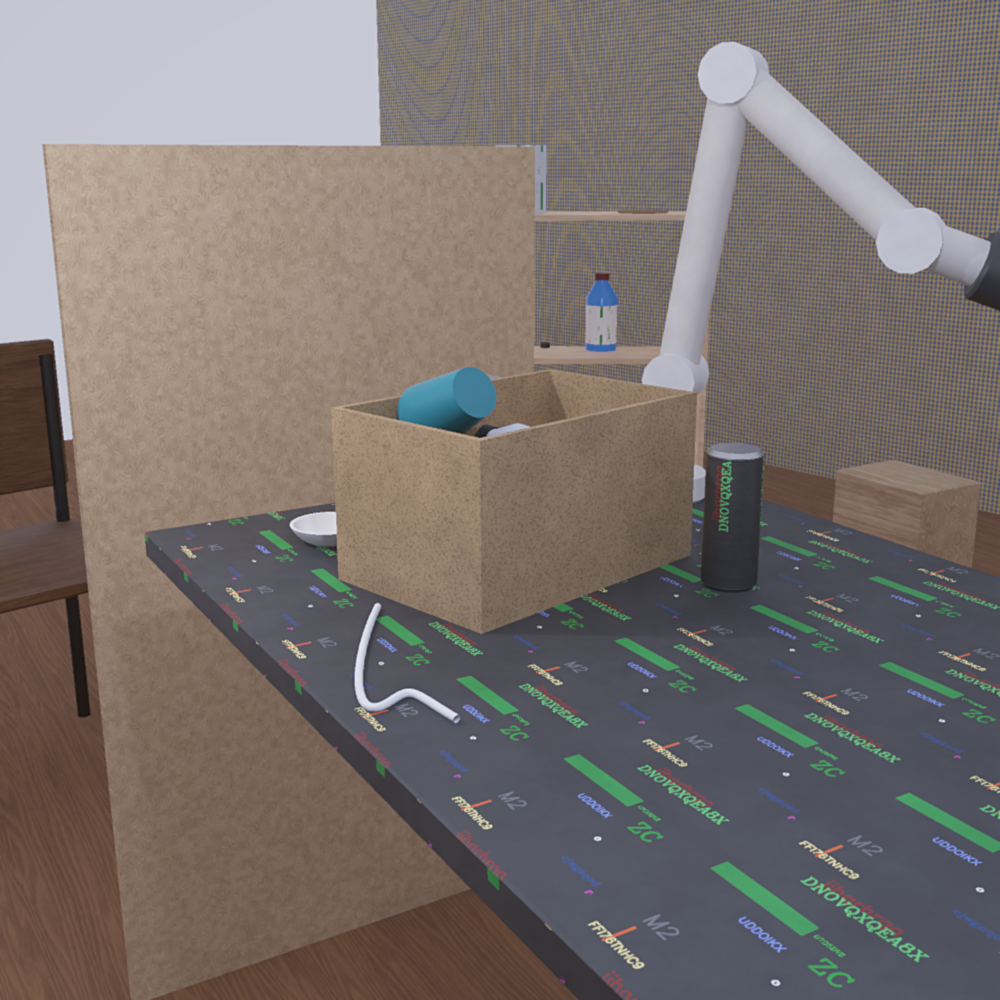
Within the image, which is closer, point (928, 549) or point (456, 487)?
point (456, 487)

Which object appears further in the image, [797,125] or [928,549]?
[928,549]

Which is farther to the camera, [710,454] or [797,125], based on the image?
[797,125]

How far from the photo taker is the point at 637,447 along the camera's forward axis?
3.697ft

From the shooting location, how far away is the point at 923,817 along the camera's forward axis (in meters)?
0.731

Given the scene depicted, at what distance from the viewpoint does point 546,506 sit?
1.050m

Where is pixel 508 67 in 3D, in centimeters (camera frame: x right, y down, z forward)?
(4.0, -203.8, 560.1)

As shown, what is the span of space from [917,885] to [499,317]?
4.154 ft

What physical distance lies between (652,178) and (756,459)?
4.238 metres

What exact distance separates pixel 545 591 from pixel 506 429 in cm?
19.0

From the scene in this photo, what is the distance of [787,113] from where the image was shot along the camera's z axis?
124.0cm

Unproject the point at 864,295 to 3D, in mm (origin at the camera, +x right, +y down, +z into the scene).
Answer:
(1361, -764, 4437)

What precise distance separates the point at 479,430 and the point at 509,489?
0.690 feet

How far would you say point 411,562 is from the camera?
1071 mm

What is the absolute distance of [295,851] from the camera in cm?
184.1

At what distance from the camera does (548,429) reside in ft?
3.386

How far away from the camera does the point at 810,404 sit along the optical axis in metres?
4.701

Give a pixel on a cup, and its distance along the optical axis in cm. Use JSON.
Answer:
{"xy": [449, 401], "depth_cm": 110.1}
